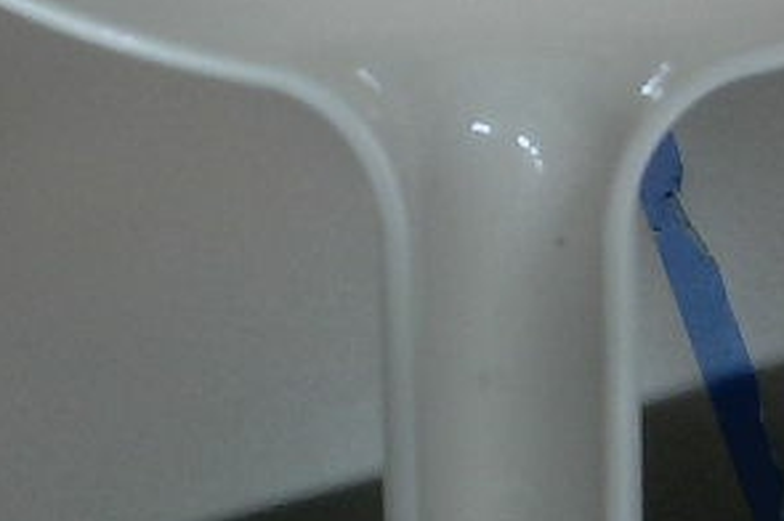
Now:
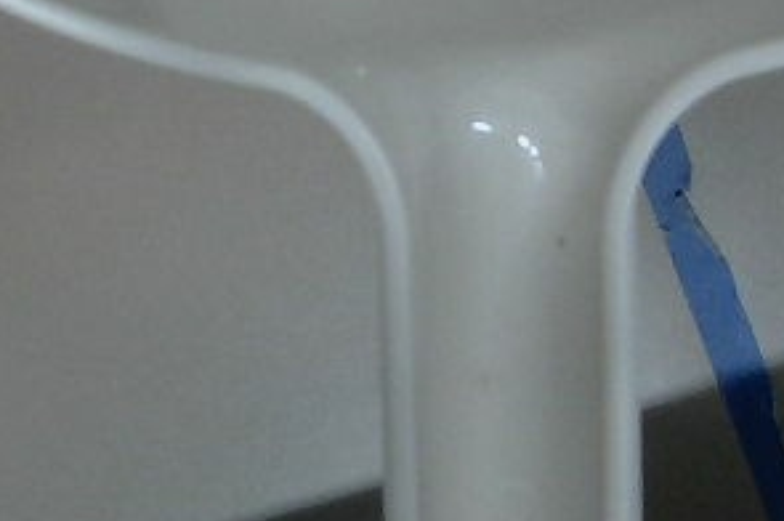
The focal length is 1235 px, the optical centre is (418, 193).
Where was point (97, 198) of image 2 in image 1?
[90, 189]
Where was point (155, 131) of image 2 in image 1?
[150, 124]
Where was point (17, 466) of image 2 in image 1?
[5, 456]
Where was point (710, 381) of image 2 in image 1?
[697, 382]
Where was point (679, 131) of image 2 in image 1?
[672, 134]
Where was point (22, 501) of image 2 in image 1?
[10, 491]
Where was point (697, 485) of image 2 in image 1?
[683, 485]
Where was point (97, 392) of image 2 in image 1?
[86, 383]
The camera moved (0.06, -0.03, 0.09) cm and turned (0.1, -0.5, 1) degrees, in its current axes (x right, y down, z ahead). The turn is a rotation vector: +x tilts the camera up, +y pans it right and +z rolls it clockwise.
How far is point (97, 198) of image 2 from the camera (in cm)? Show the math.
In image 1: (90, 189)
Lens distortion: small
Without the rotation = (90, 189) rotated by (-0.1, 0.5, -1) degrees = (102, 197)
Shift in x = 102 - 97 = 5 px, too small to triangulate
Estimated depth ≈ 24.8 cm
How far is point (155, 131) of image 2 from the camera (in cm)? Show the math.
In image 1: (150, 124)
Lens distortion: small
Without the rotation = (150, 124) rotated by (-0.1, 0.5, -1) degrees = (160, 131)
Shift in x = 160 - 155 = 5 px, too small to triangulate
Estimated depth ≈ 24.1 cm
